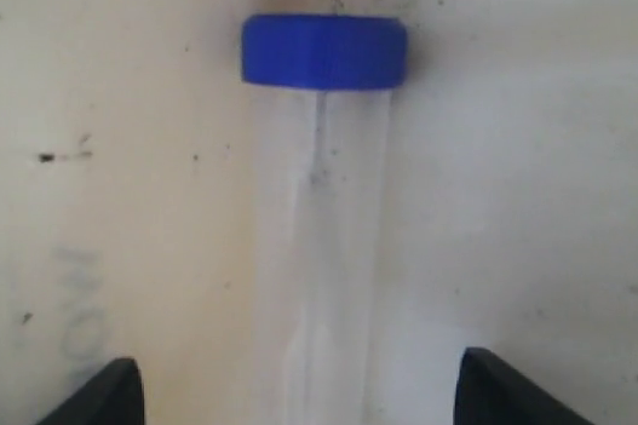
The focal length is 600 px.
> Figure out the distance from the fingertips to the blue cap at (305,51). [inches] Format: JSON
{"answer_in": 2.6}
